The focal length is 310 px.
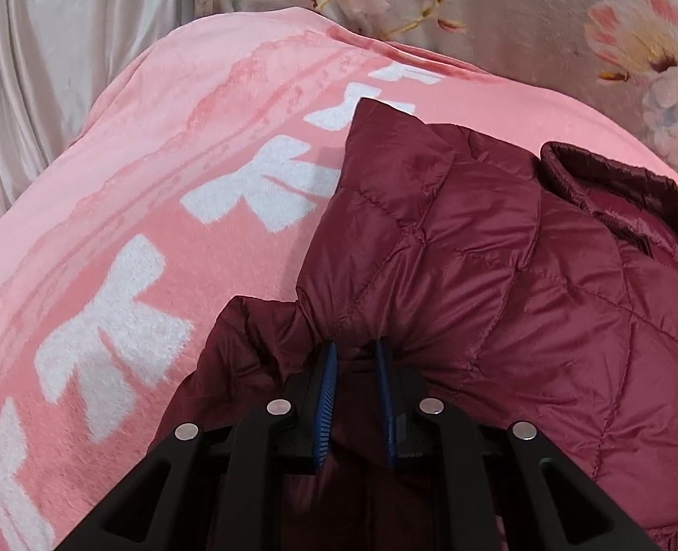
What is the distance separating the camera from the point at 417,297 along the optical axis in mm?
113

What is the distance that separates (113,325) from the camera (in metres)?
0.128

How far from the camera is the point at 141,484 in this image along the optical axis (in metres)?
0.046

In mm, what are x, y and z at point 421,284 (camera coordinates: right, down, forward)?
(31, 4, 115)

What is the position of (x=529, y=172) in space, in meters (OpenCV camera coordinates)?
(0.142, -0.077, 0.189)

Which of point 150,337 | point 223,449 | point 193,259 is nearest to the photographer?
point 223,449

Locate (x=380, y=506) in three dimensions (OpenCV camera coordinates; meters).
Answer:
(0.012, 0.074, 0.077)

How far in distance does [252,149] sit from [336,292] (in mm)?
175

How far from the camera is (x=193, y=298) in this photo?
5.55 inches

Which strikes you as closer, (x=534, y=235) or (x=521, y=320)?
(x=521, y=320)

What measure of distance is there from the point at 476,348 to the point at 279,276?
0.321 feet

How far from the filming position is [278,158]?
0.724ft

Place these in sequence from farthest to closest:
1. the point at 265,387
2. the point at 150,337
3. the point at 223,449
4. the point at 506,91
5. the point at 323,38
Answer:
1. the point at 323,38
2. the point at 506,91
3. the point at 150,337
4. the point at 265,387
5. the point at 223,449

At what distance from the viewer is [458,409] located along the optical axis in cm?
7.1

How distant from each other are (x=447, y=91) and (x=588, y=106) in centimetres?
24.2

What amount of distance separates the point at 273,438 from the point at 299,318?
54mm

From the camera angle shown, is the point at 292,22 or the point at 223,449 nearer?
the point at 223,449

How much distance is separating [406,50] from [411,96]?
0.164m

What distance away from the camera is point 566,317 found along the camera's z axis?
0.337 ft

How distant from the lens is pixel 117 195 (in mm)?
204

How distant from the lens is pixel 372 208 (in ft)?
0.426

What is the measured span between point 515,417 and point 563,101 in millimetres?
438

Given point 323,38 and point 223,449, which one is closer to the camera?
point 223,449
